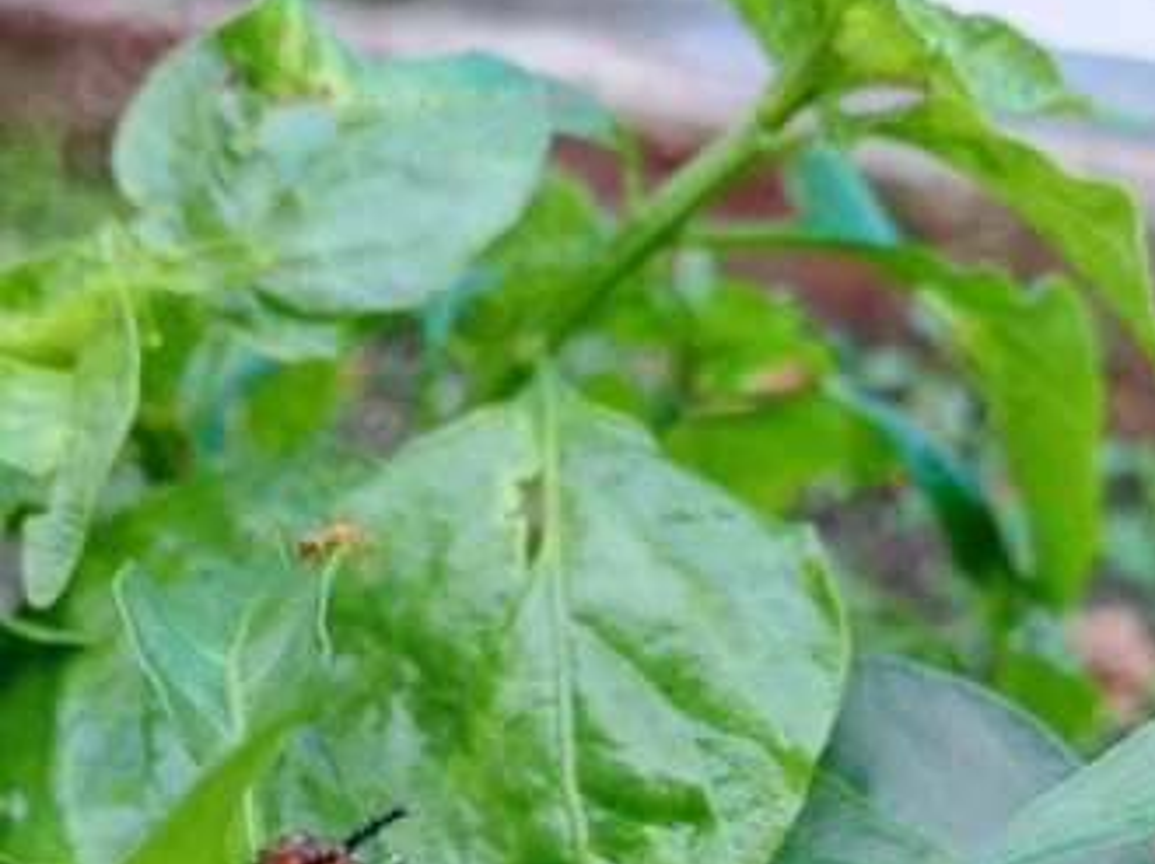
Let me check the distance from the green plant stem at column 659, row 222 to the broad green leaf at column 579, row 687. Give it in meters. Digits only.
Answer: 0.030
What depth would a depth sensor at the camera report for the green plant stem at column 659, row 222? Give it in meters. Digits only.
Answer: 0.155
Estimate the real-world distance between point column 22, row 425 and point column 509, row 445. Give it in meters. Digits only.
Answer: 0.023
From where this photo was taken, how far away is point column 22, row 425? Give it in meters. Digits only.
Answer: 0.140
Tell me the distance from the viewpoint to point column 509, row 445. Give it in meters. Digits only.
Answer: 0.146
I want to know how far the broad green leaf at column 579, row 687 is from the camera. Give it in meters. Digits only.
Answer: 0.138
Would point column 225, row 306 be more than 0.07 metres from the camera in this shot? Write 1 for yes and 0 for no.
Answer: 1
